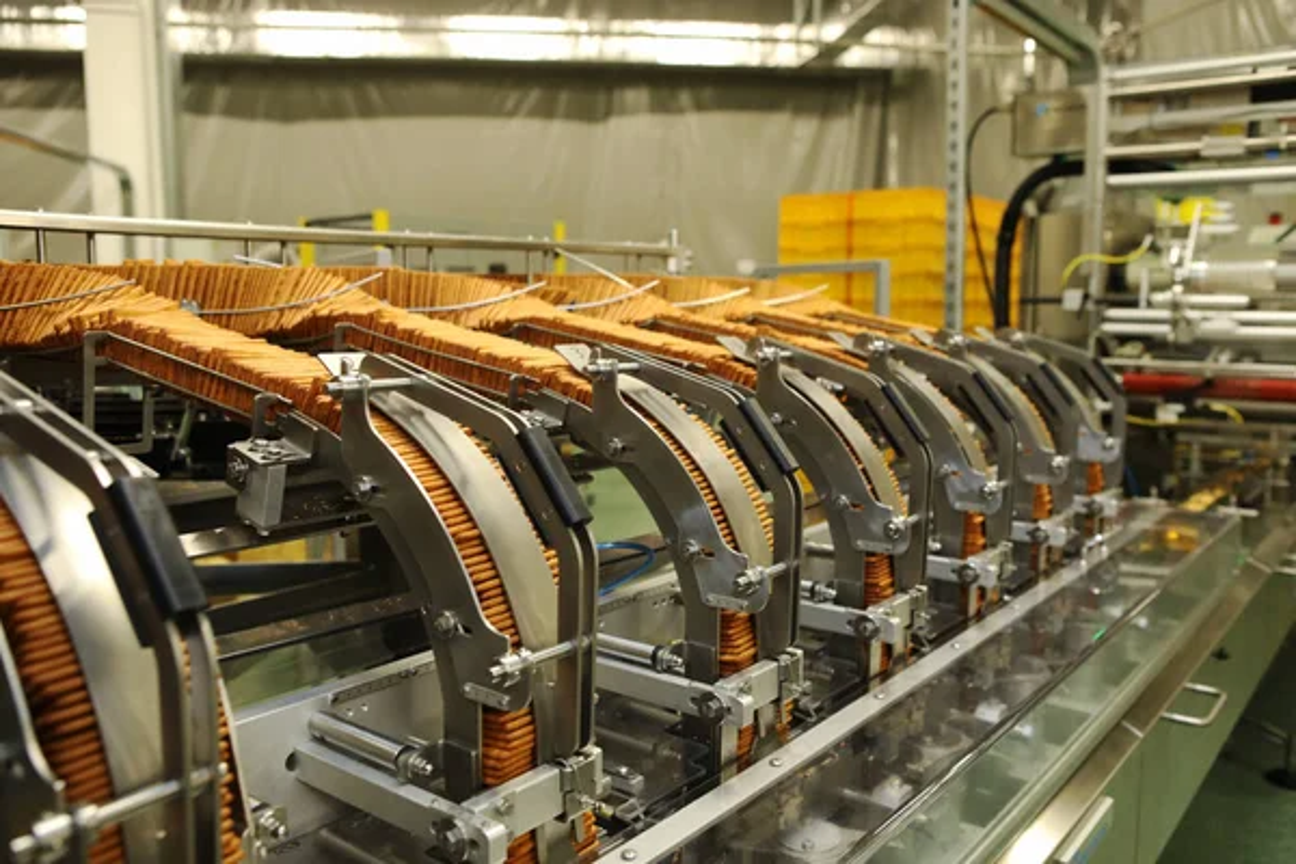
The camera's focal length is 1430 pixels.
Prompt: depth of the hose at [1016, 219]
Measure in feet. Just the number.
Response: 16.0

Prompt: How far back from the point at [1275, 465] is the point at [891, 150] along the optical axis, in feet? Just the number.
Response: 6.6

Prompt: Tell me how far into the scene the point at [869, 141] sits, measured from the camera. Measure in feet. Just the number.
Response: 21.2

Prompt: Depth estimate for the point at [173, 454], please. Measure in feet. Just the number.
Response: 10.1

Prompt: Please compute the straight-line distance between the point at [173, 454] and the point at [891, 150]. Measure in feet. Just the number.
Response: 13.8

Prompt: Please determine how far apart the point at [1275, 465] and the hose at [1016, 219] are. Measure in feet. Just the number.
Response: 3.8

